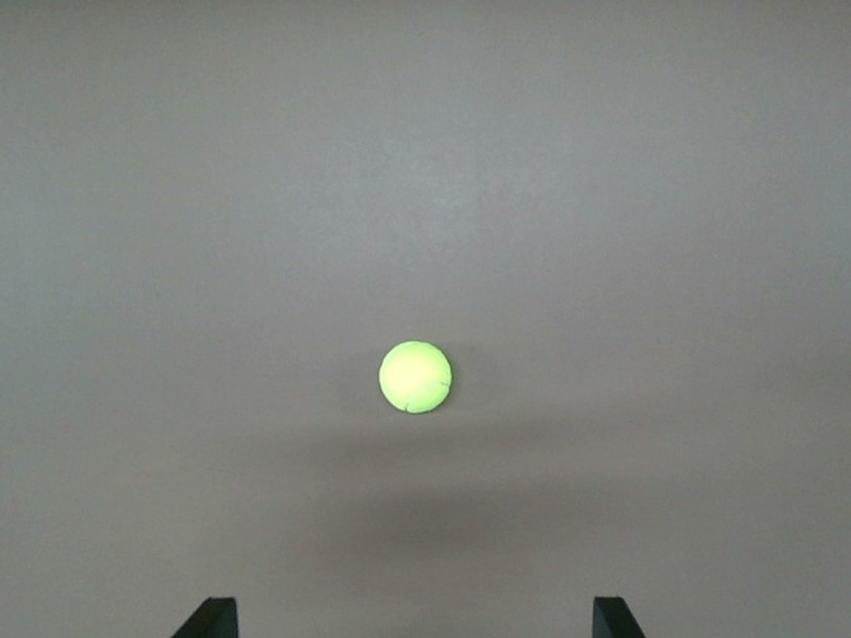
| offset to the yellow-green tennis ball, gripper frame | left 2.7 cm, up 3.1 cm and forward 38.2 cm |
